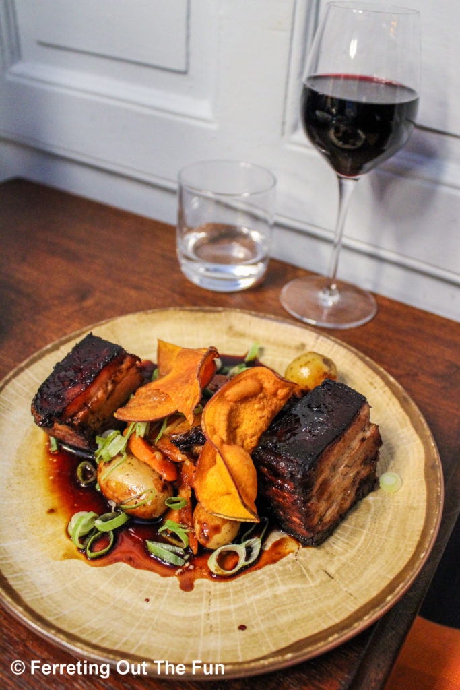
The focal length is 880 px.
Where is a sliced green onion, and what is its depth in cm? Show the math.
Location: (240, 550)
Edge pixels: (211, 571), (267, 526)
Size in the image = √((267 − 211)² + (571 − 526)²) = 72 px
Physical size ≈ 4.2 cm
Depth = focal length × physical size ÷ size in the image = 880 × 4.2 ÷ 72 = 51.3 cm
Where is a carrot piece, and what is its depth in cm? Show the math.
Location: (152, 457)
Edge pixels: (128, 437), (176, 478)
Size in the image = √((176 − 128)² + (478 − 437)²) = 63 px
Physical size ≈ 3.9 cm
Depth = focal length × physical size ÷ size in the image = 880 × 3.9 ÷ 63 = 54.5 cm
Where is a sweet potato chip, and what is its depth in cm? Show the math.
Location: (236, 441)
Edge pixels: (216, 514), (258, 366)
Size in the image = √((258 − 216)² + (514 − 366)²) = 154 px
Physical size ≈ 9.1 cm
Depth = focal length × physical size ÷ size in the image = 880 × 9.1 ÷ 154 = 52.0 cm
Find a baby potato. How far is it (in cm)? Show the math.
Location: (134, 486)
Edge pixels: (98, 463), (166, 507)
Size in the image = √((166 − 98)² + (507 − 463)²) = 81 px
Physical size ≈ 4.9 cm
Depth = focal length × physical size ÷ size in the image = 880 × 4.9 ÷ 81 = 53.2 cm
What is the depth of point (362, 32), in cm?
61.8
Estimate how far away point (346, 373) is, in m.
0.625
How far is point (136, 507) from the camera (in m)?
0.529
